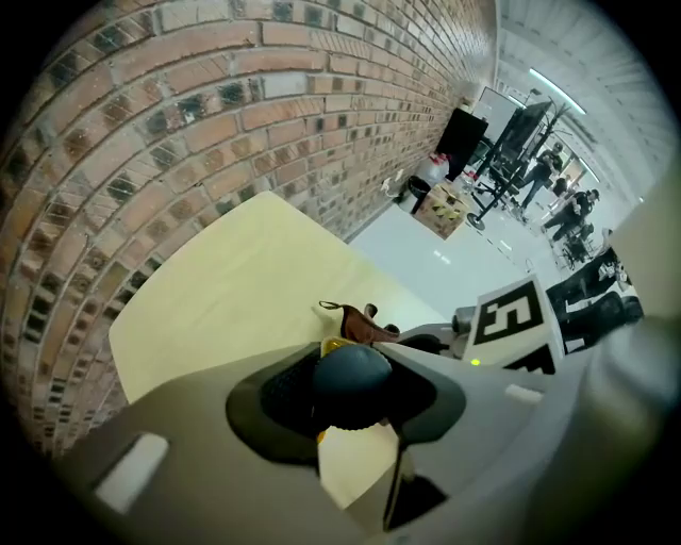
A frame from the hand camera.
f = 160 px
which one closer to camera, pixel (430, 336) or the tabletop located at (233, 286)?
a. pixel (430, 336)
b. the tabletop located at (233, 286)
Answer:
a. pixel (430, 336)
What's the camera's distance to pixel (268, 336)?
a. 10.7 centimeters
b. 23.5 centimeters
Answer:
b. 23.5 centimeters
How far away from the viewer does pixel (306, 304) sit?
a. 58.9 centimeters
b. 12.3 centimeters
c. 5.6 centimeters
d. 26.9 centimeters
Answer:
d. 26.9 centimeters
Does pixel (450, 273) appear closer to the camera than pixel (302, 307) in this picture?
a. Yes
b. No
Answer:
b. No
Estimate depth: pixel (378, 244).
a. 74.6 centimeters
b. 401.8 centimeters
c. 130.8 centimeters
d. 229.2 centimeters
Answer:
c. 130.8 centimeters
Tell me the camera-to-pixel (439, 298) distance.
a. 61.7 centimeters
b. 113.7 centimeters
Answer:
b. 113.7 centimeters
